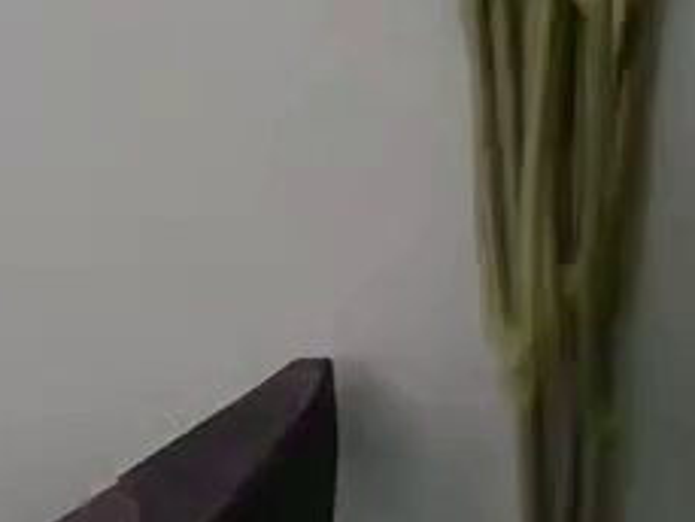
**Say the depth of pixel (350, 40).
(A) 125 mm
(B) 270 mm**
(A) 125 mm

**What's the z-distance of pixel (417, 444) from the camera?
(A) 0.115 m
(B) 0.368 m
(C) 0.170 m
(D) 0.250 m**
(A) 0.115 m

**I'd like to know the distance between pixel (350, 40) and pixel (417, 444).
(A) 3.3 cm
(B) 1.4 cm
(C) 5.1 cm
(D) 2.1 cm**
(C) 5.1 cm

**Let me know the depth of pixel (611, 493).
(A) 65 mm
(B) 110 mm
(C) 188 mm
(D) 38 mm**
(B) 110 mm

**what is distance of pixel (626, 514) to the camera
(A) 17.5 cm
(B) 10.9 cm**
(B) 10.9 cm

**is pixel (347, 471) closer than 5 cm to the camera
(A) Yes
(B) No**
(B) No

